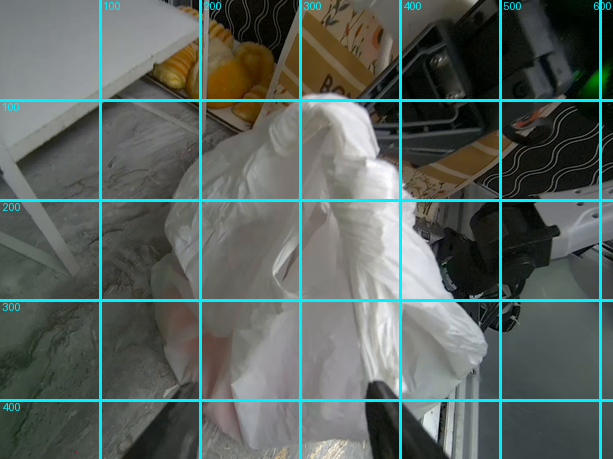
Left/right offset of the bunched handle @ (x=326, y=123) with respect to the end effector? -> right: 18 millimeters
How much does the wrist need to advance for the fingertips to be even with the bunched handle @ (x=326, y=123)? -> about 60 millimeters
